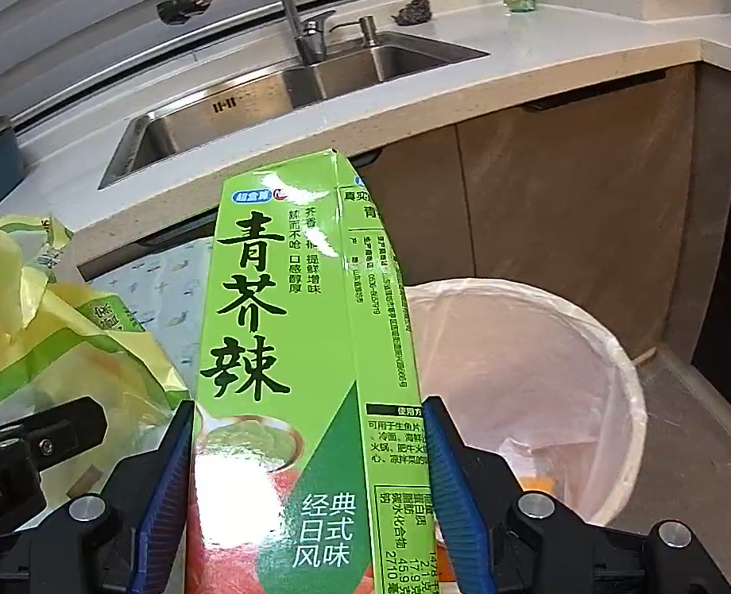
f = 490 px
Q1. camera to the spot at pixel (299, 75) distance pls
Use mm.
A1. Its depth is about 901 millimeters.

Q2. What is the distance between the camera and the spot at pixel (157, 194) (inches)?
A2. Estimated at 19 inches.

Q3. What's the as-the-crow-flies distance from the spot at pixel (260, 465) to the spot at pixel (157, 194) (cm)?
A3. roughly 46 centimeters

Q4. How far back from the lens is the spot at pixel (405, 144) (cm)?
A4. About 56 centimeters.

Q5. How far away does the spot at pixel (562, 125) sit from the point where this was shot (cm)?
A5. 62 centimeters.

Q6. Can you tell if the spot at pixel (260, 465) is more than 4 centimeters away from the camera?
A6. yes

